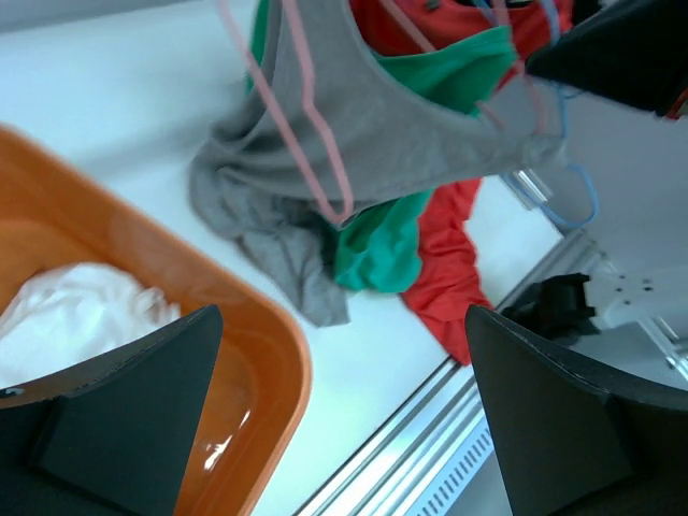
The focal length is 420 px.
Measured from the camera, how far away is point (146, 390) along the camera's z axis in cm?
9.5

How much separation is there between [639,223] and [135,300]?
0.812m

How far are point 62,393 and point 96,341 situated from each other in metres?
0.374

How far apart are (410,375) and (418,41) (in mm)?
423

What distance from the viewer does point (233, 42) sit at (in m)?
0.695

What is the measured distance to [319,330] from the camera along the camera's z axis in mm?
551

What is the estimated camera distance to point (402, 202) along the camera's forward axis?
1.628ft

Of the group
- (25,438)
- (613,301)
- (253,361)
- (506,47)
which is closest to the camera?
(25,438)

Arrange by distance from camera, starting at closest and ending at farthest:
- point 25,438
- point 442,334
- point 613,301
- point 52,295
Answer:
point 25,438 → point 52,295 → point 613,301 → point 442,334

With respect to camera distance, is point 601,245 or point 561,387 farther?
point 601,245

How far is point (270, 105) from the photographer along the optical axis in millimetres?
460

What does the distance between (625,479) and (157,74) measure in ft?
2.329

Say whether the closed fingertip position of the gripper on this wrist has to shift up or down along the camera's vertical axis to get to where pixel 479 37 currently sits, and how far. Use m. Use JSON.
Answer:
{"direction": "up", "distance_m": 0.192}

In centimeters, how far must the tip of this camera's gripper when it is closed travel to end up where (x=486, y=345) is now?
5.0

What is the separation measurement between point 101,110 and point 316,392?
470 mm

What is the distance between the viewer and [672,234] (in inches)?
28.33

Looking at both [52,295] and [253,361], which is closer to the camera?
[52,295]

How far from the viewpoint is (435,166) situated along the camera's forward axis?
14.31 inches

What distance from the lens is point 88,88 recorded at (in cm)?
56.6

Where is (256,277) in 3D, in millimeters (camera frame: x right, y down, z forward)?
(-117, 17, 548)

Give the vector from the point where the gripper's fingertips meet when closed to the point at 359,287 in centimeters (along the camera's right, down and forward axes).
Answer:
(2.0, 1.4, 43.0)

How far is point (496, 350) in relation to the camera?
0.394 feet

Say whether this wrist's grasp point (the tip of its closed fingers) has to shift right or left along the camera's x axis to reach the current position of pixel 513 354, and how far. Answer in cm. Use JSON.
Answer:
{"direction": "right", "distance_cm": 4.4}

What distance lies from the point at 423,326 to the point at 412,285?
0.061 m

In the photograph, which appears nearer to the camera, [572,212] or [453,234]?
[453,234]

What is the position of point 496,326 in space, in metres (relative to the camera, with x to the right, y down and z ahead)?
(0.043, 0.018, 0.121)

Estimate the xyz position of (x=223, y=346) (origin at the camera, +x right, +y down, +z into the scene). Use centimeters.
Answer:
(-13.9, 9.3, 47.6)
